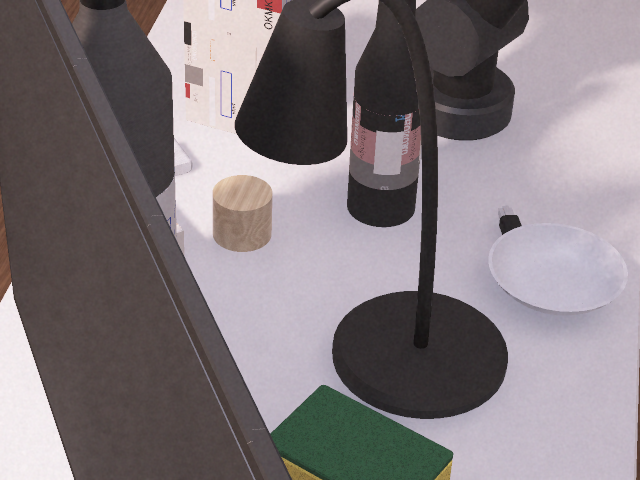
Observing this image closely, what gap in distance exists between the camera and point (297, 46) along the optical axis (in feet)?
3.038

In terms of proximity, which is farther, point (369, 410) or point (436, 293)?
point (436, 293)

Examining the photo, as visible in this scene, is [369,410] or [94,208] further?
[369,410]

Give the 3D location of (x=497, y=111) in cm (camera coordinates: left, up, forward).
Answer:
(-16.4, 11.9, 136.5)

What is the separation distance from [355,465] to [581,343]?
24.7 cm

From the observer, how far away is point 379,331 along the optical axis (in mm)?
1139

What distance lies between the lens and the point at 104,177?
597 millimetres

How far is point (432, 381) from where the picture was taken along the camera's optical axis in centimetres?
109.8

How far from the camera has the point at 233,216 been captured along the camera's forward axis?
1214mm

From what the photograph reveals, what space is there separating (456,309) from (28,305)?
0.362m

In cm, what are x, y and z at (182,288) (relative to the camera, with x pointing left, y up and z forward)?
(4.7, -1.7, 51.0)

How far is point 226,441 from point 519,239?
78.3 centimetres

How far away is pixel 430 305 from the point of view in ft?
3.612

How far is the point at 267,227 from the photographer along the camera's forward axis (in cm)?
123.6

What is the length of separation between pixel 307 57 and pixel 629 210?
1.565 ft

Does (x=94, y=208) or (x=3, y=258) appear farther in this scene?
(x=3, y=258)

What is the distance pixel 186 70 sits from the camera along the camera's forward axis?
1.351m
